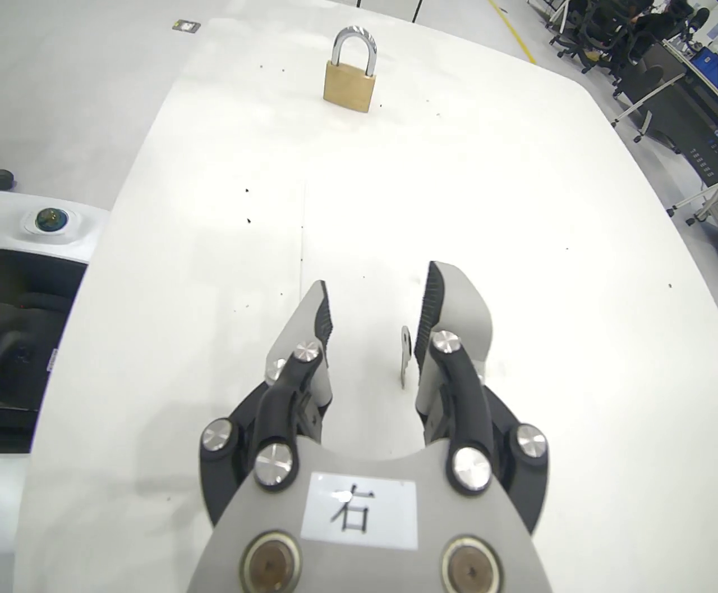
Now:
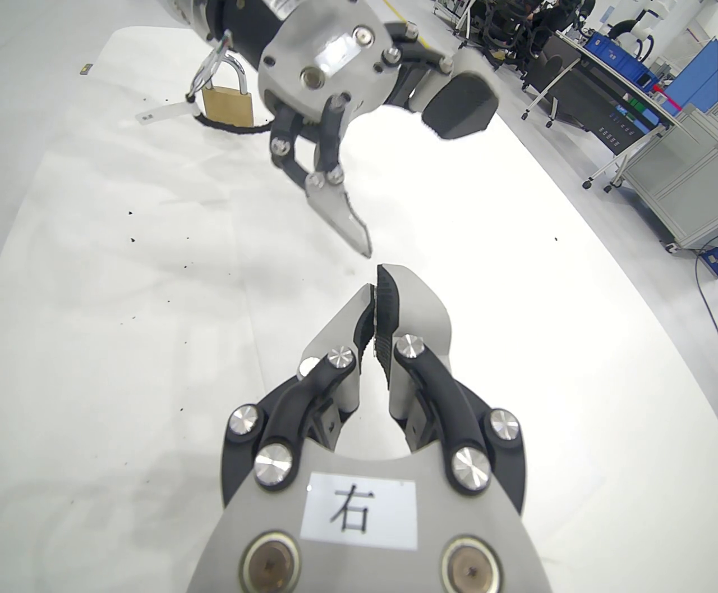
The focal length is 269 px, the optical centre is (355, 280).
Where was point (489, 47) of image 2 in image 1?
[583, 45]
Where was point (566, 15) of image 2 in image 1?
[674, 24]
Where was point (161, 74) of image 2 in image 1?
[270, 41]
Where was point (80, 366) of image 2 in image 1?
[183, 353]
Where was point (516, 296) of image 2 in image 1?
[627, 346]
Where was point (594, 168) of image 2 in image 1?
[680, 197]
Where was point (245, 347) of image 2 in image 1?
[351, 360]
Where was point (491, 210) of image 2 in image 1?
[606, 240]
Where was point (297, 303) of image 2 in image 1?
[404, 319]
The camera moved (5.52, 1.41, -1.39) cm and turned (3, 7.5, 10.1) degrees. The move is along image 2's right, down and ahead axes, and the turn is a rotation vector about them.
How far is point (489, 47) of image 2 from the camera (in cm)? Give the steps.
Same point in image 1: (583, 45)
Lens distortion: too large to triangulate
Depth by eye ≈ 339.9 cm
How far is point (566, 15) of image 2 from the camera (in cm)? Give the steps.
Same point in image 1: (674, 24)
Lens distortion: too large to triangulate
Depth by eye ≈ 310.2 cm
